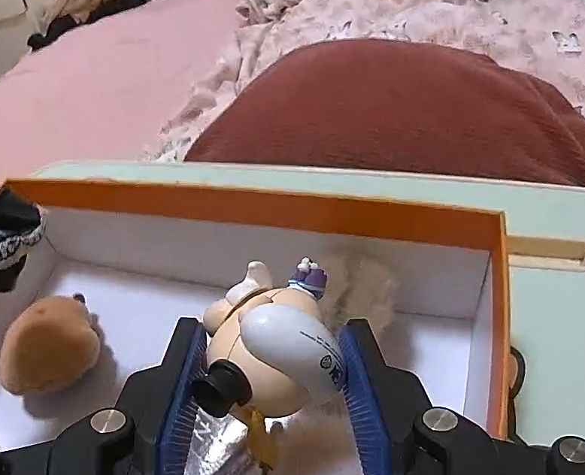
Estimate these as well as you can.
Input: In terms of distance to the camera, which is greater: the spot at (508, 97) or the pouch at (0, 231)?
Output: the spot at (508, 97)
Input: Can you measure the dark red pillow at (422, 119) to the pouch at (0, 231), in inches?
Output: ~9.3 inches
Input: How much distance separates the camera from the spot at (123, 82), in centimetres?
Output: ~81.9 centimetres
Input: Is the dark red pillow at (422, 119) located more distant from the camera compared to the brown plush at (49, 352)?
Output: yes
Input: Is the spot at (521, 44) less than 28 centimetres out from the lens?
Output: no
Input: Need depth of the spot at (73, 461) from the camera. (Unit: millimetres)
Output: ~64 millimetres
